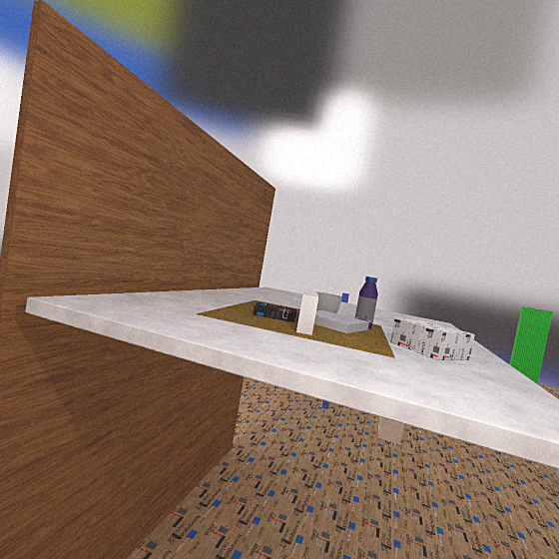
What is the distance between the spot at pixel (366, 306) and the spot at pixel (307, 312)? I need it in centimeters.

26.7

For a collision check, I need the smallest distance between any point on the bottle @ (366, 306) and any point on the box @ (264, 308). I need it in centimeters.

16.7

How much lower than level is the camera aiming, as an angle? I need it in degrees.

3

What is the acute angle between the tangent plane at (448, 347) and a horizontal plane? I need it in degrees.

90

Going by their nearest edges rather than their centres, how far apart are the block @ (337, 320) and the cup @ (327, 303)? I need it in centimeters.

3.5

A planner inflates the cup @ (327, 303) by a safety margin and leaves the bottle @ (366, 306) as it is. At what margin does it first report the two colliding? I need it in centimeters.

7.6

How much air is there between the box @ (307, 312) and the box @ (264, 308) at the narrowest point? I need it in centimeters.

1.0

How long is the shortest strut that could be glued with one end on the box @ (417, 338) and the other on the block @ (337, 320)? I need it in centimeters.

8.4

